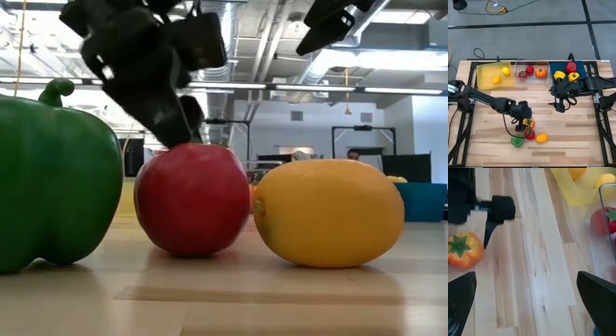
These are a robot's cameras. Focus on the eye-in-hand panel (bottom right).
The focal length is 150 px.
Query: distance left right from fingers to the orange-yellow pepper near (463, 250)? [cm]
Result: Left: 11.0 cm
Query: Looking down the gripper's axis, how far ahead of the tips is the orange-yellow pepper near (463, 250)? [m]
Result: 0.185 m
